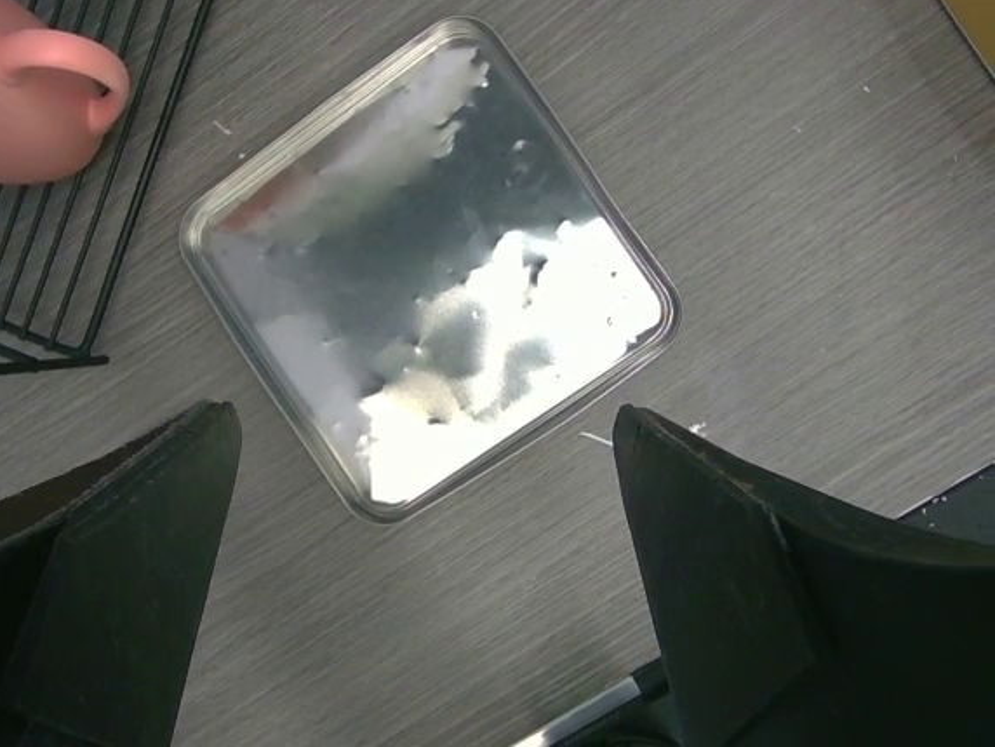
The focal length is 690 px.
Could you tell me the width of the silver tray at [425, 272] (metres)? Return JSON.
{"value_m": 0.188}

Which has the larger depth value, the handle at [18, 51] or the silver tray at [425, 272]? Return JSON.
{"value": "silver tray"}

